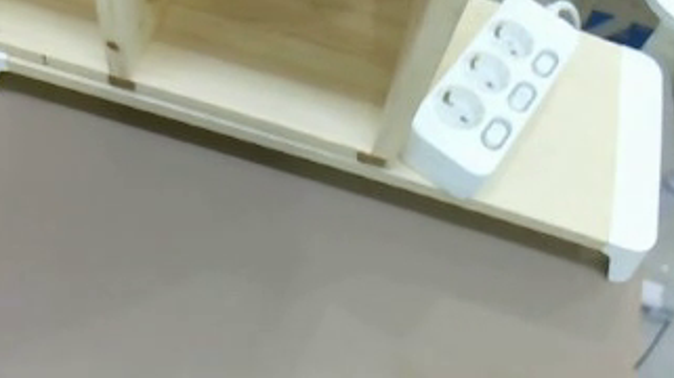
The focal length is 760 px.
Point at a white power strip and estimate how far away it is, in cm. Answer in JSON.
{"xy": [471, 122], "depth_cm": 53.8}
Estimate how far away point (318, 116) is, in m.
0.54
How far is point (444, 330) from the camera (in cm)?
56.2
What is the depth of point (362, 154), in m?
0.54
